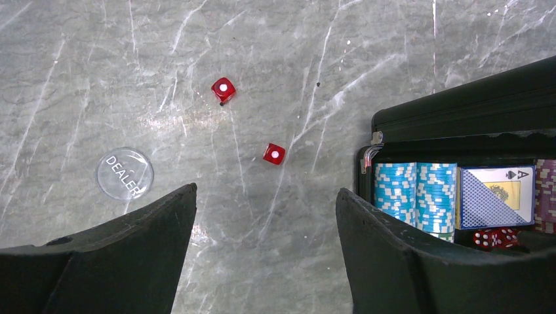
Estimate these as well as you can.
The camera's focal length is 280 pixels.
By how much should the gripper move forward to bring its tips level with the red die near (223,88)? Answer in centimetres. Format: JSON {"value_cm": 13.3}
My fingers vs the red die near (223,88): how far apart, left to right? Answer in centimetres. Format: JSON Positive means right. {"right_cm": -4.5}
